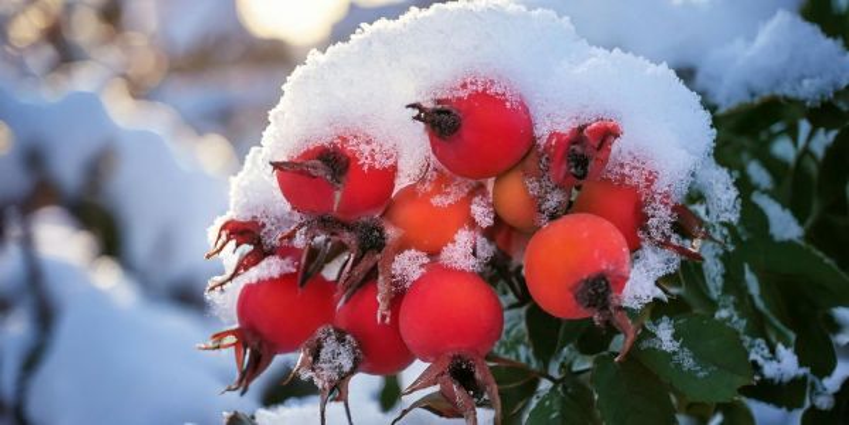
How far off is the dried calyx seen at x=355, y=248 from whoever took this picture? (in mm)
~168mm.
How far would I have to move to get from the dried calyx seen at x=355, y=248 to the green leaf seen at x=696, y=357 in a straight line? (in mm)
~53mm.
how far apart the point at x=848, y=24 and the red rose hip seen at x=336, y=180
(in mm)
~121mm.
